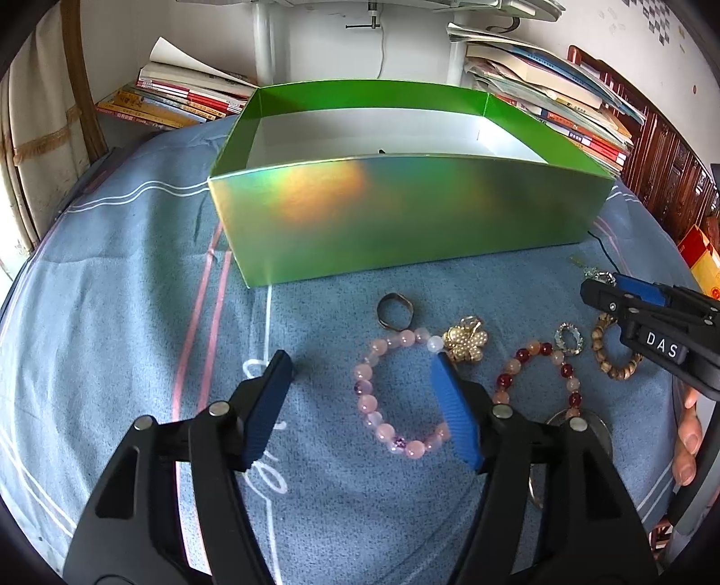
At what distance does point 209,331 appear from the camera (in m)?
0.14

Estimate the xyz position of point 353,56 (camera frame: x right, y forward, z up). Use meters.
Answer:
(-0.012, 0.408, 0.454)

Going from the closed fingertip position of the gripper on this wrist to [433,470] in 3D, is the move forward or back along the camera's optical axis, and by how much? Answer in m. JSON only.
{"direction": "back", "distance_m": 0.033}

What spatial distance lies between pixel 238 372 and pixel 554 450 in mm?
135

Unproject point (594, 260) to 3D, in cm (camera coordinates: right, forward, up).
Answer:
(21.5, 18.4, 2.4)

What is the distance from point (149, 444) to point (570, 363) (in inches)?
7.91

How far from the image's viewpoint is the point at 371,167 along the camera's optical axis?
10.8 centimetres

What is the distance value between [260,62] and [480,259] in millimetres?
480

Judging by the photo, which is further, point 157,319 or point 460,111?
point 460,111

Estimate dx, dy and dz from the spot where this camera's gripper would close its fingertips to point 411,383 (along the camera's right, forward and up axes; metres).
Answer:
(0.025, -0.006, -0.011)

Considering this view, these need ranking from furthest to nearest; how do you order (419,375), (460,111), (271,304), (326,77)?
(326,77) → (460,111) → (271,304) → (419,375)

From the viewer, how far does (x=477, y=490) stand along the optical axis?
0.09 m

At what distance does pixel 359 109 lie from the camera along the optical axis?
0.854ft

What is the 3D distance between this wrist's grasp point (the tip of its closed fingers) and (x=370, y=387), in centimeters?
1.6

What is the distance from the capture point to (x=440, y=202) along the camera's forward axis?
13.2 centimetres

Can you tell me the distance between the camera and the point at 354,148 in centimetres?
27.0

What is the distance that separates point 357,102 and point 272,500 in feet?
1.10

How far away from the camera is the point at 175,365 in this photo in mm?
120

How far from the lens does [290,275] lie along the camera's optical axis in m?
0.15

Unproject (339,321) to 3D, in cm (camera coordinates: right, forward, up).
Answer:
(-1.1, 14.4, -1.9)

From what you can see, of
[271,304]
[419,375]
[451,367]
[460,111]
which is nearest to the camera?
[451,367]

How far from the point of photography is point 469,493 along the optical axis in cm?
8.9

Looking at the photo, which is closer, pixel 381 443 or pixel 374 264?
pixel 381 443

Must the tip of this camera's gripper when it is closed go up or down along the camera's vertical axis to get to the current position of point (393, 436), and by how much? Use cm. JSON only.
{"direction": "down", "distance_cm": 3.1}

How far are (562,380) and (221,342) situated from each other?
0.19 m

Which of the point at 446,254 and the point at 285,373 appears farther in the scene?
the point at 446,254

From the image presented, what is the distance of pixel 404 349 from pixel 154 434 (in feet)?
0.38
